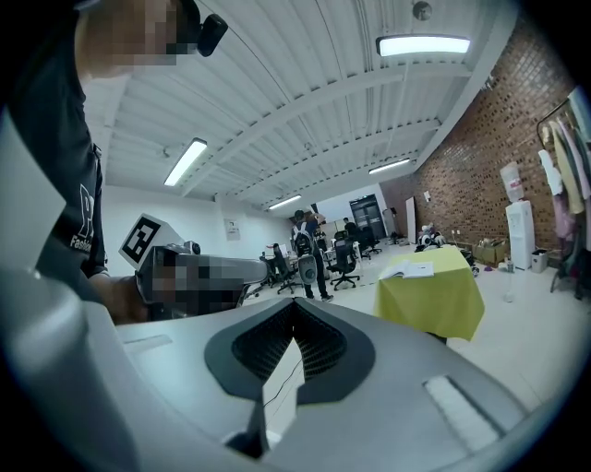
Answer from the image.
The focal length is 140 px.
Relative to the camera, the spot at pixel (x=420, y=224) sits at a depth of 411 cm.
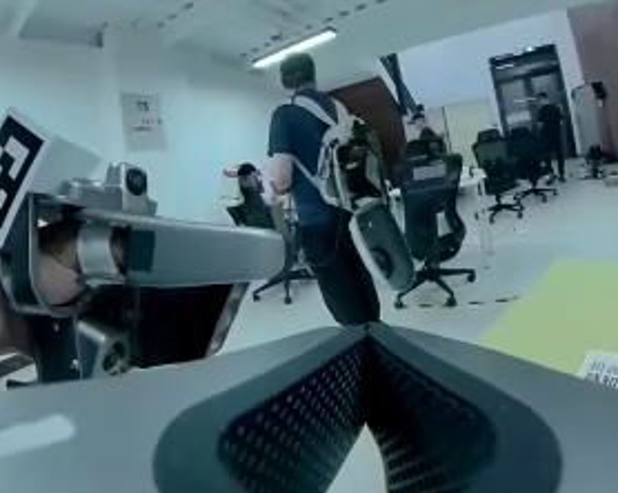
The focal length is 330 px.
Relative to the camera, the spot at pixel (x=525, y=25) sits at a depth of 401 cm.
